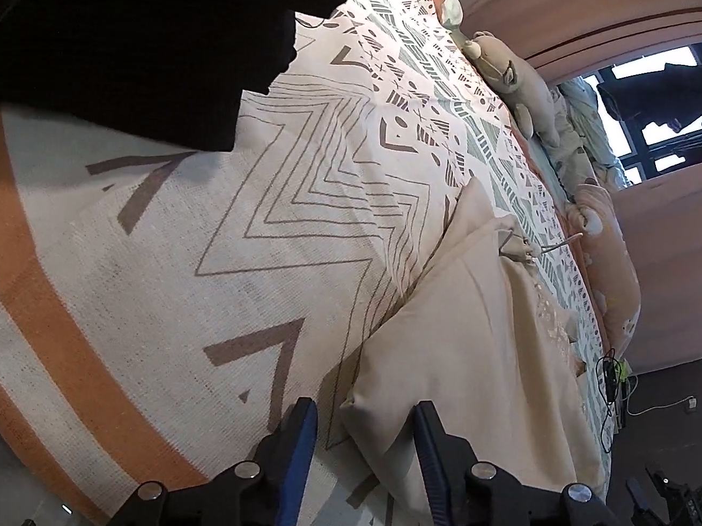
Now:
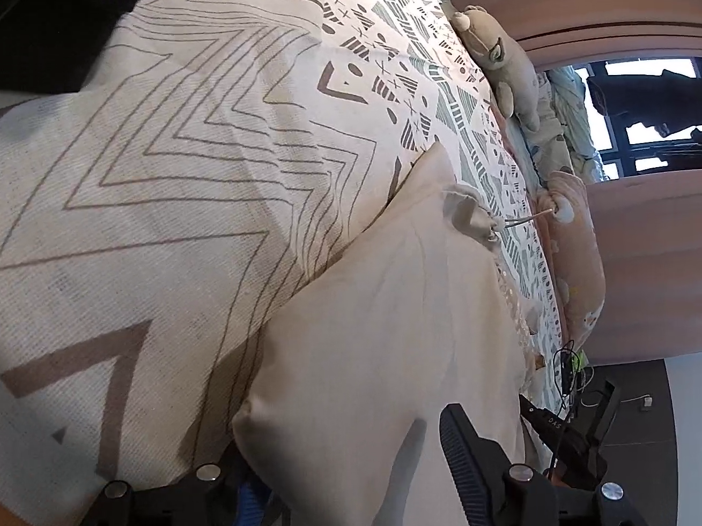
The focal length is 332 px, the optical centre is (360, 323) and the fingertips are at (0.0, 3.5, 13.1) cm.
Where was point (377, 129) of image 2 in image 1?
[428, 173]
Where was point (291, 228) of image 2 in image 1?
[385, 256]
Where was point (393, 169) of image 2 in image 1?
[444, 205]
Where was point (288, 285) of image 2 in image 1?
[386, 297]
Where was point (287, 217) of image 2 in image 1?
[382, 248]
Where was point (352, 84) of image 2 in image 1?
[402, 136]
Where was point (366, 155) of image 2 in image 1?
[424, 197]
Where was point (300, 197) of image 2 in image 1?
[387, 233]
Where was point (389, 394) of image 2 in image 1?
[456, 395]
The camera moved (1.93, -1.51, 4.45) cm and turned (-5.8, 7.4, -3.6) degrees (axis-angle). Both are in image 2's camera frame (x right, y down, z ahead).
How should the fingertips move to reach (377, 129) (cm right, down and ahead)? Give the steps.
In image 1: (428, 173)
Lens distortion: too large to triangulate
Estimated depth ≈ 18.1 cm
Right of the camera ≈ 1.1 cm
Down from the camera ≈ -12.1 cm
Offset = (right, down, depth) − fingertips = (1.1, -12.1, 18.1) − (0.0, 3.5, 13.1) = (1.1, -15.6, 5.0) cm
Would the fingertips close on that exact spot? no
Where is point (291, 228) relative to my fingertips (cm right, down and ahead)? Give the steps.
In image 1: (385, 256)
Lens distortion: small
With the camera's turn undone = (385, 256) rotated by (5.8, -7.4, 3.6) degrees = (347, 221)
Disparity in x = 347 − 291 = 56 px
Pixels from centre = 347 − 360 = -13 px
Depth = (focal length × move right − pixels from centre × move ahead) ÷ disparity = (332 × 1.93 − (-13) × 4.45) ÷ 56 = (640.76 − (-57.85)) ÷ 56 = 698.61 ÷ 56 = 12.5 cm
Right of the camera ≈ -2.7 cm
Down from the camera ≈ -3.7 cm
Offset = (right, down, depth) − fingertips = (-2.7, -3.7, 12.5) − (0.0, 3.5, 13.1) = (-2.7, -7.2, -0.6) cm
Would the fingertips close on that exact spot? no
